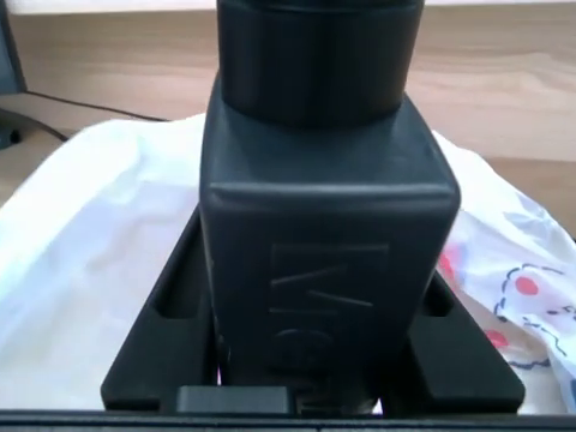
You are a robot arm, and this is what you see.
Prompt: What's the camera depth reading for the bag at [47, 288], in m? Leave out the unit.
Response: 0.137

Prompt: Kindly provide the distance between the bag at [47, 288] and the bottle at [323, 240]. In m, please. Leave out the unit.
Response: 0.126

Prompt: From this vantage point, how far off is the point at [64, 316], in m? Leave out the unit.
Response: 0.156

Prompt: Tell me the distance from the camera to the point at [505, 271]. In m, please. Leave out the unit.
Response: 0.232

Prompt: Judging from the image, how far is the point at [505, 271] from the point at [64, 316], in m? Leave out the unit.
Response: 0.230

Prompt: i need the depth for the point at [529, 323]
In m, please. Leave out the unit.
Response: 0.221

